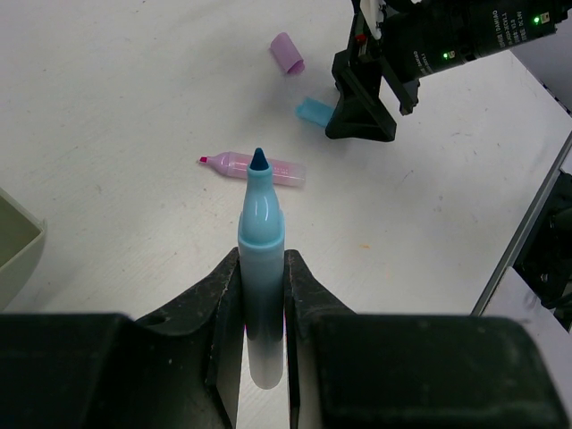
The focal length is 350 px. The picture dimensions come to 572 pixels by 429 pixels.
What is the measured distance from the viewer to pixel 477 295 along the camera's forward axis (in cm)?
39.6

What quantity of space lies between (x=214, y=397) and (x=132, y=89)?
12.99 inches

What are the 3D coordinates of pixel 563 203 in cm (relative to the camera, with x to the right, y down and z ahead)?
(39.6, -2.0, 48.4)

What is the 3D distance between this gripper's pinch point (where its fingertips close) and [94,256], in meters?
0.193

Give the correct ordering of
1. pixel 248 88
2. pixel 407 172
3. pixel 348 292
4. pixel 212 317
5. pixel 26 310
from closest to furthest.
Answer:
pixel 212 317, pixel 26 310, pixel 348 292, pixel 248 88, pixel 407 172

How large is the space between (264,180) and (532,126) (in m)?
0.586

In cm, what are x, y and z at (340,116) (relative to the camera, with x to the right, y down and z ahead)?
(5.9, -9.8, 34.1)

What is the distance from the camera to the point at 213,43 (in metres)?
0.373

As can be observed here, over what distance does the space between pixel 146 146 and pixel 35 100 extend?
9.7 centimetres

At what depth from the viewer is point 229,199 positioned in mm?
330

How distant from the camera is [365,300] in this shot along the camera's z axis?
34.8cm

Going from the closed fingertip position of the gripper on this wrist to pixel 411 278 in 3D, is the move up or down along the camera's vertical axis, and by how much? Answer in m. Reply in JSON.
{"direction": "down", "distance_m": 0.048}

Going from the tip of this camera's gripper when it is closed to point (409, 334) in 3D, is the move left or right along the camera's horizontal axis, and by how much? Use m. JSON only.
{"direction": "right", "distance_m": 0.018}

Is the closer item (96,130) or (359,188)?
(96,130)

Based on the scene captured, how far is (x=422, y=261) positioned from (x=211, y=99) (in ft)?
0.926

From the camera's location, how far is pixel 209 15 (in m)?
0.381

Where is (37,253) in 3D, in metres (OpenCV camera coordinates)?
(-0.143, 0.021, 0.205)

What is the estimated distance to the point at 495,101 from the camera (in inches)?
19.95

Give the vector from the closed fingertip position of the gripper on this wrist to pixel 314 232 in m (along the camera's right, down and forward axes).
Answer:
(0.040, -0.002, 0.200)

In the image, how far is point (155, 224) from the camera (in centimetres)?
30.2

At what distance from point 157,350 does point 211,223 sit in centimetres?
28.2

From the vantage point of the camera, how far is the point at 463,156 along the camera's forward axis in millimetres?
452

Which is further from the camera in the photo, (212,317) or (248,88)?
(248,88)

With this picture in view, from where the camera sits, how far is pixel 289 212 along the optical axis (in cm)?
34.7

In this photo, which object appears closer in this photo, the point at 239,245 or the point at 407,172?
the point at 239,245

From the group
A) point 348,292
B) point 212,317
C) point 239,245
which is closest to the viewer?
point 212,317

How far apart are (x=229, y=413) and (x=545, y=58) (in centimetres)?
74.5
